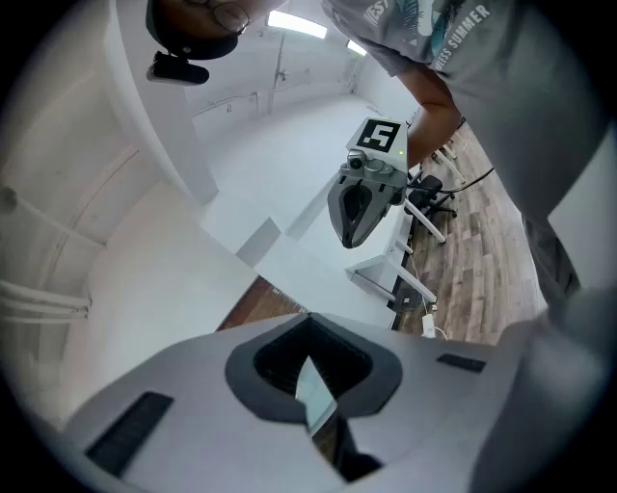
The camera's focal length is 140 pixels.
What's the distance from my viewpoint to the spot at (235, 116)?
It's about 170.9cm away.
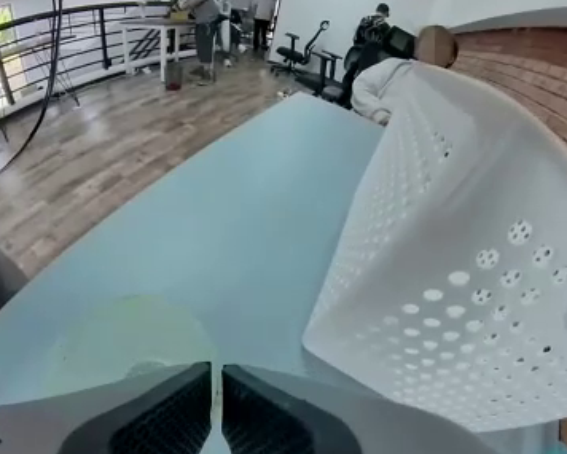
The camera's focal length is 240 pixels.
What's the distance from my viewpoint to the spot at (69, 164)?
It's about 122.7cm away.
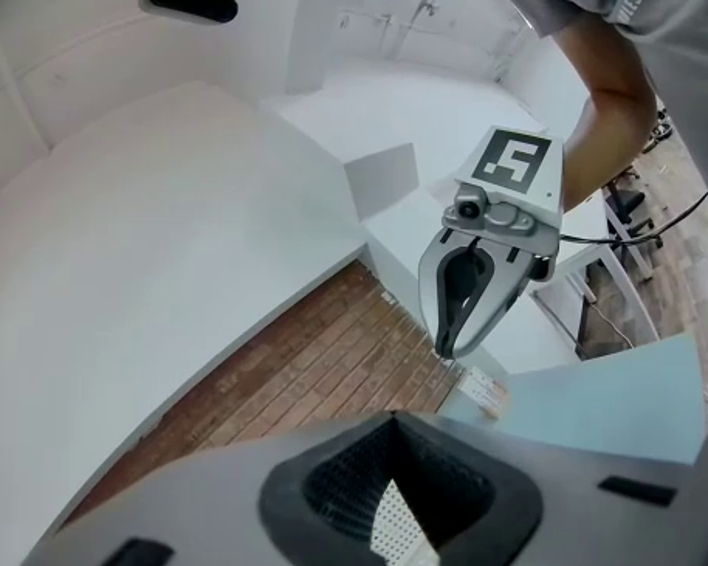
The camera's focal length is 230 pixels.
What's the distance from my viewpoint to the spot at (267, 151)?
It's about 101.5cm away.
